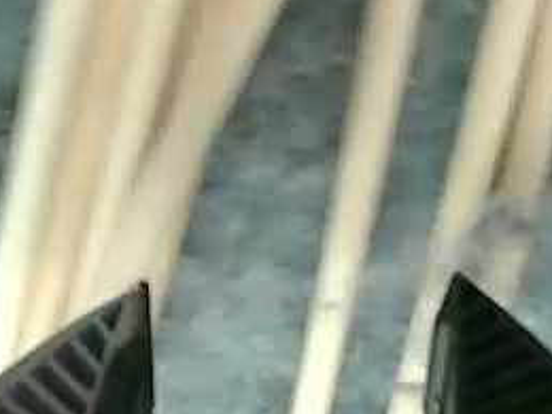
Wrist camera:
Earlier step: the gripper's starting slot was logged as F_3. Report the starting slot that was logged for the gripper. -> The gripper's starting slot was logged as F_3.
How far off is the wooden chopsticks at (357,198) from whoever took this picture? -> 5.6 inches
From the camera, how far is the point at (213,162)? -> 5.3 inches
Depth estimate for the point at (223,228), please. -> 5.5 inches
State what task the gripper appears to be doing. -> The gripper seems to be reaching down to pick up one of the thin, pale sticks.
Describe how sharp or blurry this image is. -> The image is blurry and low in detail, especially toward the top left.
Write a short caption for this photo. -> Gripper above pale sticks on a grey surface
Can you tell how far the point at (238,296) is from the camera? -> 5.8 inches
